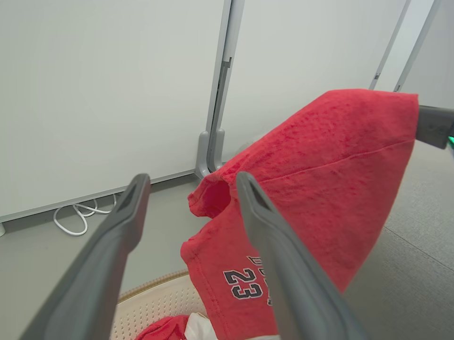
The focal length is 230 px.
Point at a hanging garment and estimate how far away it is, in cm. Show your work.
Location: (313, 189)
Edges: (261, 138), (356, 272)
Span in pixels = √((356 - 261)² + (272 - 138)²) = 164 px
Actual span ≈ 13.5 cm
Distance from the camera = focal length · actual span / span in pixels = 230 · 13.5 / 164 = 18.9 cm
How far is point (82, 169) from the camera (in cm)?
68.3
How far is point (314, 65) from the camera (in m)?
1.00
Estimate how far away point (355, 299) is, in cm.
37.8
